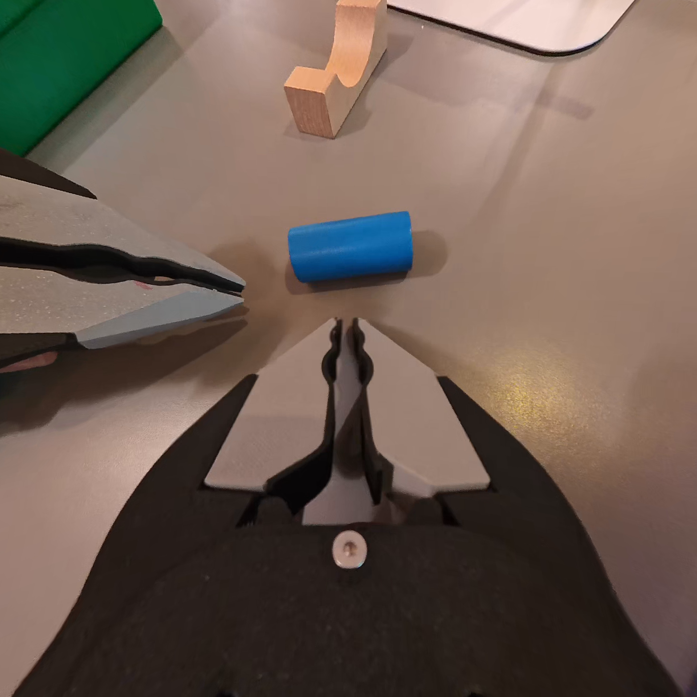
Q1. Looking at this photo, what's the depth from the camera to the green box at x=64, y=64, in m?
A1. 0.234 meters

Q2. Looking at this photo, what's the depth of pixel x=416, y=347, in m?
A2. 0.151 meters

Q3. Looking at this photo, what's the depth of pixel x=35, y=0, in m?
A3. 0.206 meters

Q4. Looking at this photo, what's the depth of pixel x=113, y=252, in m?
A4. 0.118 meters

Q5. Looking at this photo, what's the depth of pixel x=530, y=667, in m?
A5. 0.038 meters

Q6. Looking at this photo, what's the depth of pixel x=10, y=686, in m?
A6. 0.136 meters

